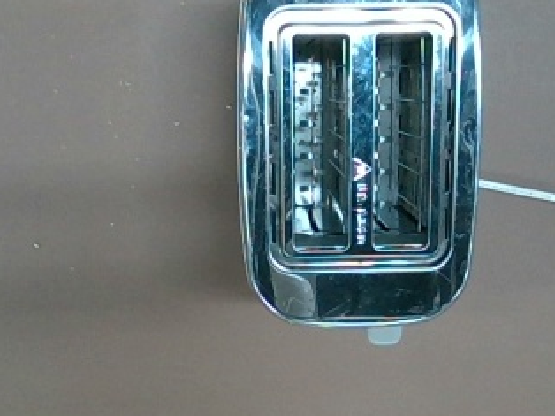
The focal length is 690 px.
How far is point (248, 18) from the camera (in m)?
0.419
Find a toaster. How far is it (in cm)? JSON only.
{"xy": [357, 34], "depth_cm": 41.9}
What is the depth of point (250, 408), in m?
0.652
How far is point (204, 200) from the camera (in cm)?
62.0
